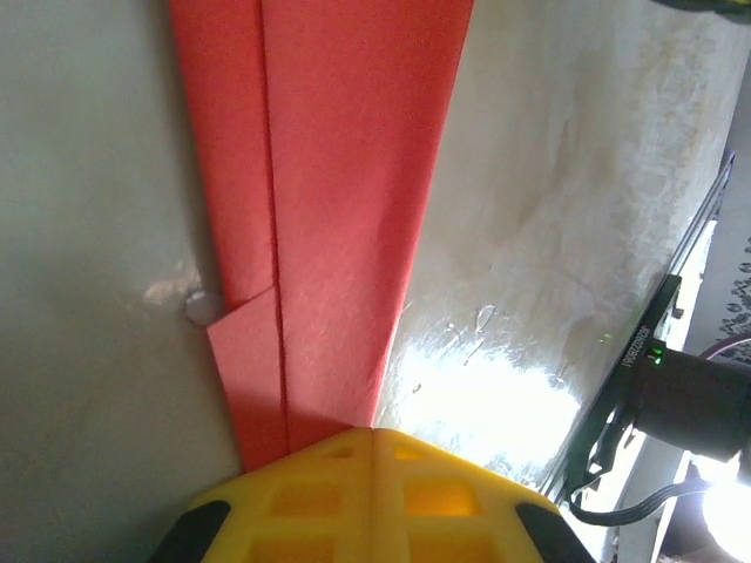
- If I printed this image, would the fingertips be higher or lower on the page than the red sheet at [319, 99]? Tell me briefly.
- The fingertips are lower in the image.
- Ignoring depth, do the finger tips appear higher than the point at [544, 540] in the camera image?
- yes
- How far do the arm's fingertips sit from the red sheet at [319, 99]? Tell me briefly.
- roughly 6.7 centimetres
